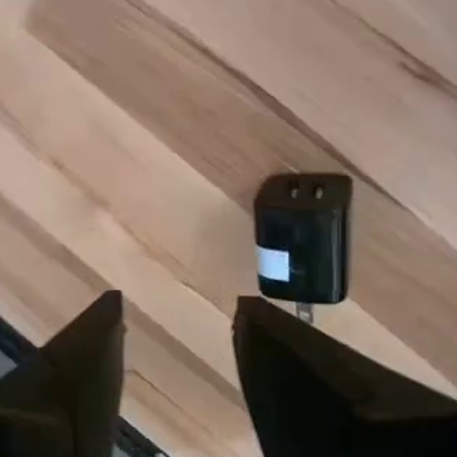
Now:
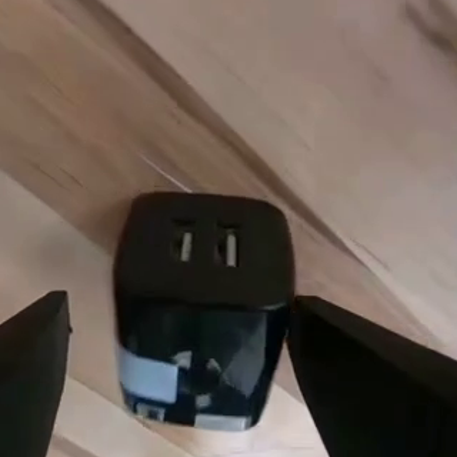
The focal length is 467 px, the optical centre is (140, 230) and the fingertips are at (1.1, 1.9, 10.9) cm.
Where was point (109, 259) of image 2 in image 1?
[250, 219]
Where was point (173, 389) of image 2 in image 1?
[287, 270]
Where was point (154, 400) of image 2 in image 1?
[276, 280]
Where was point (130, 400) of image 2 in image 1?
[262, 284]
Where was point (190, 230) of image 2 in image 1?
[296, 188]
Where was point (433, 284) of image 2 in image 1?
out of view
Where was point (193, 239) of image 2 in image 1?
[298, 191]
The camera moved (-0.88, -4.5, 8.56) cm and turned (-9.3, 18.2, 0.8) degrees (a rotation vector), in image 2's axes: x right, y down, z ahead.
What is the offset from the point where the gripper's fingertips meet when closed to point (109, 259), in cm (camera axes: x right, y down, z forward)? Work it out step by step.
In image 1: (250, 219)
Lens distortion: small
Corrected for the turn = (250, 219) rotated by (9.3, -18.2, -0.8) degrees = (99, 142)
Parallax in y = 142 − 259 = -117 px
Pixels from centre = 142 − 230 = -88 px
Depth = (focal length × move down − pixels from centre × move ahead) ÷ parallax = (467 × (-4.5) − (-88) × 8.56) ÷ (-117) = (-2101.5 − (-753.28)) ÷ (-117) = -1348.22 ÷ (-117) = 11.5 cm
Right of the camera = (x − centre x) × depth ÷ focal length = (109 − 140) × 11.5 ÷ 467 = -0.8 cm
Down from the camera = (y − centre y) × depth ÷ focal length = (259 − 230) × 11.5 ÷ 467 = 0.7 cm
Offset = (right, down, depth) − fingertips = (-0.8, 0.7, 11.5) − (1.1, 1.9, 10.9) = (-1.9, -1.2, 0.6) cm
Would closing now pinch that exact spot? maybe
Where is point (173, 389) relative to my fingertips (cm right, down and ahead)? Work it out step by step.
In image 1: (287, 270)
Lens distortion: small
Corrected for the turn = (287, 270) rotated by (9.3, -18.2, -0.8) degrees = (134, 192)
Parallax in y = 192 − 389 = -197 px
Pixels from centre = 192 − 230 = -38 px
Depth = (focal length × move down − pixels from centre × move ahead) ÷ parallax = (467 × (-4.5) − (-38) × 8.56) ÷ (-197) = (-2101.5 − (-325.28)) ÷ (-197) = -1776.22 ÷ (-197) = 9.0 cm
Right of the camera = (x − centre x) × depth ÷ focal length = (173 − 140) × 9.0 ÷ 467 = 0.6 cm
Down from the camera = (y − centre y) × depth ÷ focal length = (389 − 230) × 9.0 ÷ 467 = 3.1 cm
Offset = (right, down, depth) − fingertips = (0.6, 3.1, 9.0) − (1.1, 1.9, 10.9) = (-0.5, 1.2, -1.9) cm
Would closing now pinch that exact spot? yes
